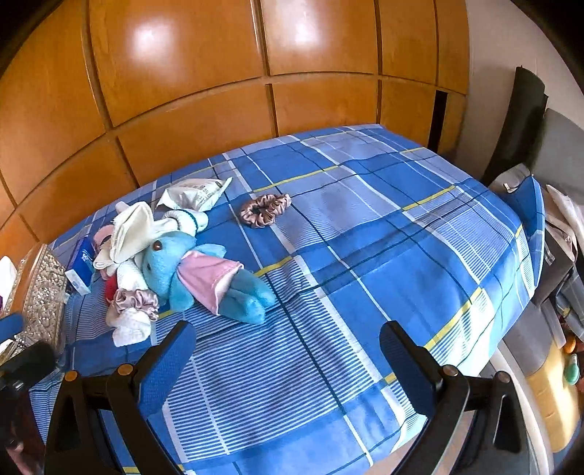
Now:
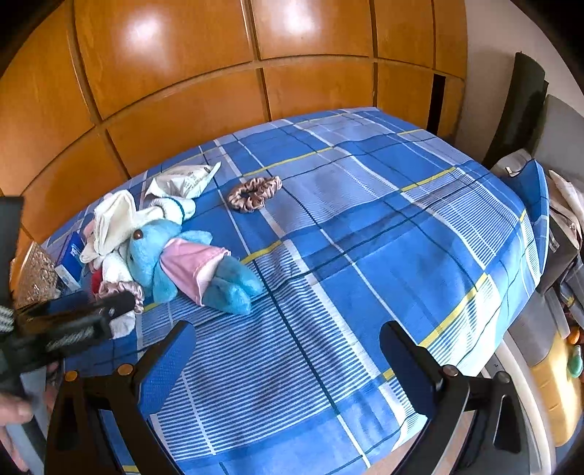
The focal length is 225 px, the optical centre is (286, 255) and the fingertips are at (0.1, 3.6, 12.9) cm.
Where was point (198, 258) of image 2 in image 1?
[216, 271]
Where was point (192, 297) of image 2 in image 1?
[208, 307]
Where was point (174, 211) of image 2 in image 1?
[188, 223]
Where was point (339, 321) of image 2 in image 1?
[346, 331]
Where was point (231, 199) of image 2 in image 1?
[243, 214]
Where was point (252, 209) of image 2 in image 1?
[263, 225]
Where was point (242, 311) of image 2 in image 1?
[257, 320]
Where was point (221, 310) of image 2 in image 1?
[237, 319]
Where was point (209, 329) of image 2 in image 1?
[225, 337]
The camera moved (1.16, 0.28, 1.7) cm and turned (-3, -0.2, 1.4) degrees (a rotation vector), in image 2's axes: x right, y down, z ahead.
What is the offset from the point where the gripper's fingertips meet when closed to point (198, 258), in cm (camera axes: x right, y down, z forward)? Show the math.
Same point in image 1: (216, 271)
Lens distortion: too large to triangulate
Estimated depth: about 18.1 cm
Right of the camera: about -7.5 cm
Down from the camera: about 0.3 cm
From the fingertips = (right, down, depth) - fingertips = (-7.5, 0.3, 18.1) - (0.1, 3.6, 12.9) = (-7.6, -3.3, 5.2) cm
Would closing now pinch that exact spot? no
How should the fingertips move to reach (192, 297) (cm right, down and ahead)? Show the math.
Same point in image 1: (208, 307)
Lens distortion: too large to triangulate
Estimated depth: about 18.2 cm
Right of the camera: about -8.2 cm
Down from the camera: about 3.7 cm
From the fingertips = (right, down, depth) - fingertips = (-8.2, 3.7, 18.2) - (0.1, 3.6, 12.9) = (-8.3, 0.1, 5.3) cm
Would closing now pinch that exact spot? no
